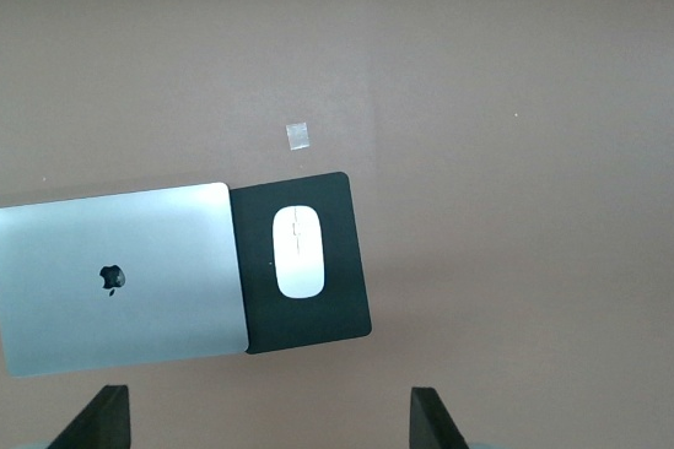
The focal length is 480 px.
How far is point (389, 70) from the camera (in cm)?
57.0
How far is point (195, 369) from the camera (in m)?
0.597
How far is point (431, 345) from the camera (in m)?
0.595
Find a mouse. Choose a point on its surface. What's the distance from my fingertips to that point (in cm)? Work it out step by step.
Where the fingertips would meet: at (271, 398), depth: about 16.4 cm
Mouse: at (298, 250), depth: about 58.3 cm
Ahead = object depth - fingertip depth = 58.3 - 16.4 = 41.9 cm
Right of the fingertips: about 0.8 cm
Down from the fingertips: about -2.3 cm
Distance = sqrt(ahead^2 + right^2 + down^2) = sqrt(41.9^2 + 0.8^2 + (-2.3)^2) = 42.0 cm
